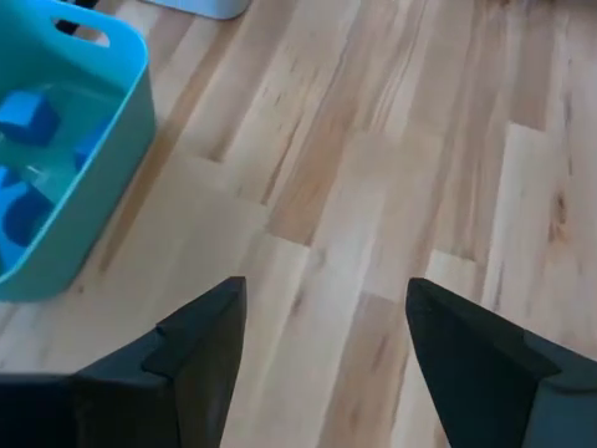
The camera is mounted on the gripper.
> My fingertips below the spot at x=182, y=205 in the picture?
Yes.
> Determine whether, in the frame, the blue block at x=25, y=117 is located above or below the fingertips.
Above.
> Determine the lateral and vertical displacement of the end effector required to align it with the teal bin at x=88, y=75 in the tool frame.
18 centimeters left; 6 centimeters up.
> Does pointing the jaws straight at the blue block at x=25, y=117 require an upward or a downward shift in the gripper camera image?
Up.
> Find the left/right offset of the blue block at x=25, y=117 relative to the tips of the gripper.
21 centimeters left.
